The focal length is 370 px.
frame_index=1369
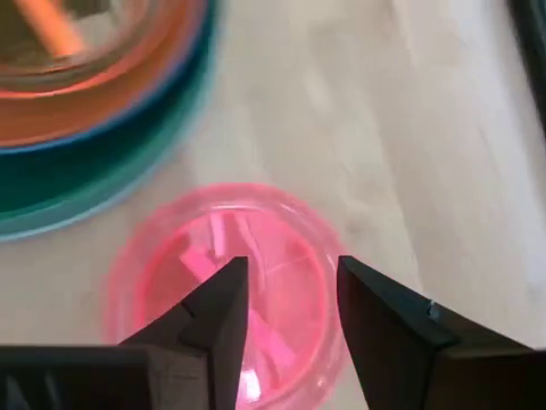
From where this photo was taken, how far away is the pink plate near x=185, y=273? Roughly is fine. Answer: Approximately 23 cm.
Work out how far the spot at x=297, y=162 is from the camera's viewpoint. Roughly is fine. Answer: Somewhere near 26 cm.
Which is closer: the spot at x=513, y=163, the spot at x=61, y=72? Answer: The spot at x=61, y=72, I think.
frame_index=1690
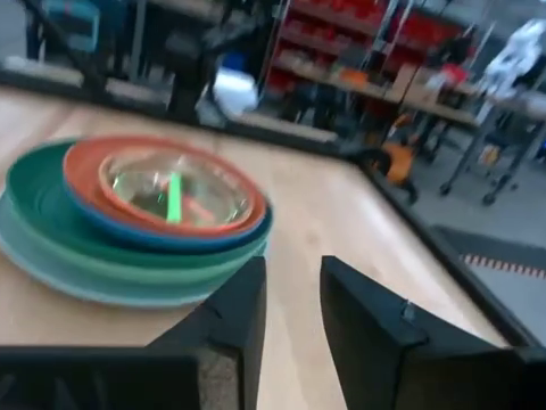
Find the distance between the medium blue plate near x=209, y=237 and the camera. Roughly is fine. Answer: That's 30 cm.
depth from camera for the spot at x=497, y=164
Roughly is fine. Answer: I'd estimate 410 cm.
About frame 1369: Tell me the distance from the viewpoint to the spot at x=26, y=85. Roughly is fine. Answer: Estimated at 16 cm.
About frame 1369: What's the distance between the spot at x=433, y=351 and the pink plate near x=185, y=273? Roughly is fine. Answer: Roughly 19 cm.
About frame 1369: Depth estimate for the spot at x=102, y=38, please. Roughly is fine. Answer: It's about 18 cm away.
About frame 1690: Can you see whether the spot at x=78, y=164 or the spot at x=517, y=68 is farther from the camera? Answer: The spot at x=517, y=68 is more distant.
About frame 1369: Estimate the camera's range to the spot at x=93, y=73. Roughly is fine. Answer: About 17 cm from the camera.
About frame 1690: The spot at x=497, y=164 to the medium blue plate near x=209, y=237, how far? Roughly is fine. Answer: I'd say 457 cm.
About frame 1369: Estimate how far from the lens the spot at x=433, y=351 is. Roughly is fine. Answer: Somewhere near 6 cm.
